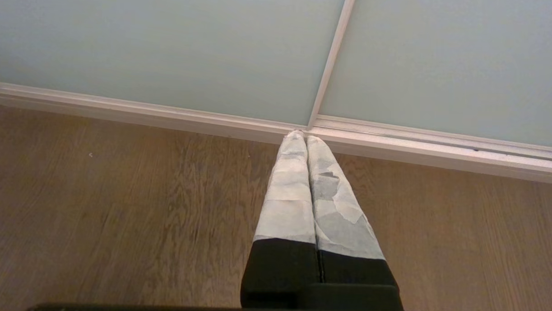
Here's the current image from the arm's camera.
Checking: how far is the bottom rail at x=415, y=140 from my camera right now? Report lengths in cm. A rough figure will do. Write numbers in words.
Seventy centimetres.
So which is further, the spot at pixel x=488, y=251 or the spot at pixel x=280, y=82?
The spot at pixel x=488, y=251.
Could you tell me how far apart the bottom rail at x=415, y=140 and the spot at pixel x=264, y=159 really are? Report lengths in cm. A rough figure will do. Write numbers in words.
Thirty-eight centimetres.
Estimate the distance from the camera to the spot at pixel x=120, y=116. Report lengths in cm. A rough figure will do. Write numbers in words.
Seventy-six centimetres.
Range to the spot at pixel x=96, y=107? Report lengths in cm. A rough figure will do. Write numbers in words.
Seventy-four centimetres.
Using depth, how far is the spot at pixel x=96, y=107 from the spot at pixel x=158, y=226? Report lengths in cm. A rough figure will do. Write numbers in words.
Thirty-five centimetres.
